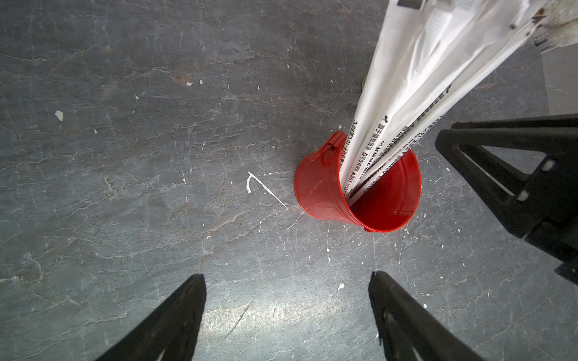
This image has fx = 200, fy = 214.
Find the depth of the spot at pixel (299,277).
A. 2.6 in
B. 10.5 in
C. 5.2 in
B
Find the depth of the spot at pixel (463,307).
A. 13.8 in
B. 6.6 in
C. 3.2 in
A
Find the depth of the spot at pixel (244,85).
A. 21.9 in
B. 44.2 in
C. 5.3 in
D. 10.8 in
D
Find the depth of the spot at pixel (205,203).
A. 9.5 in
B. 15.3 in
A
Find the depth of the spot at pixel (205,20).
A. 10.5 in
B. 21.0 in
A
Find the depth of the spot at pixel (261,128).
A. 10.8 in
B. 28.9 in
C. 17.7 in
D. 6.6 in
A
